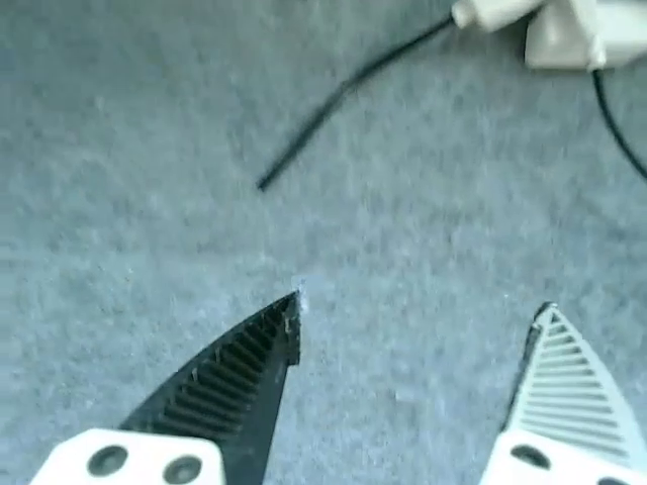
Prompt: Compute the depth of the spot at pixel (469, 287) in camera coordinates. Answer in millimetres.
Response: Approximately 241 millimetres.

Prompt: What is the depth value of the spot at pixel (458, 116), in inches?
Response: Approximately 9.1 inches.

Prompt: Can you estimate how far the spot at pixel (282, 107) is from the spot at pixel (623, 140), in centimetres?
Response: Approximately 17.2 centimetres.

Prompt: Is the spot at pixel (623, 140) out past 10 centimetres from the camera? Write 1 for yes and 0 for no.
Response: 1

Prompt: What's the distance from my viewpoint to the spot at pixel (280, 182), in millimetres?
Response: Approximately 240 millimetres.

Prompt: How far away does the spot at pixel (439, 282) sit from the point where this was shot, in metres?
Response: Approximately 0.241 metres.

